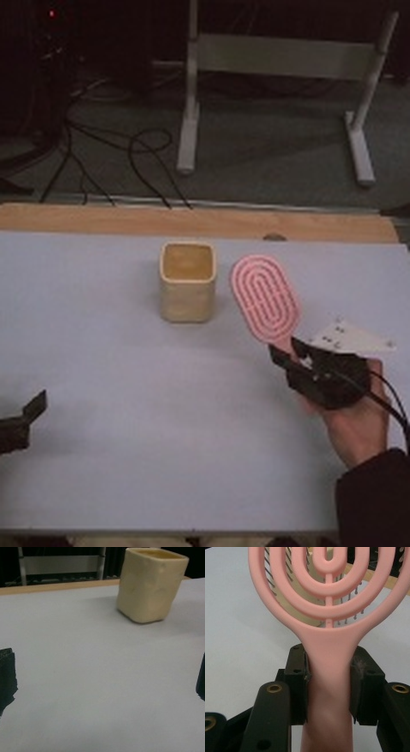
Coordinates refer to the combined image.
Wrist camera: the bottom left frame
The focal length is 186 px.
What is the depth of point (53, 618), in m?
0.327
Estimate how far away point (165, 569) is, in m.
0.276
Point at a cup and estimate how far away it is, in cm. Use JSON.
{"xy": [151, 583], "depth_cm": 28.5}
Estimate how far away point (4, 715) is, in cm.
17.7
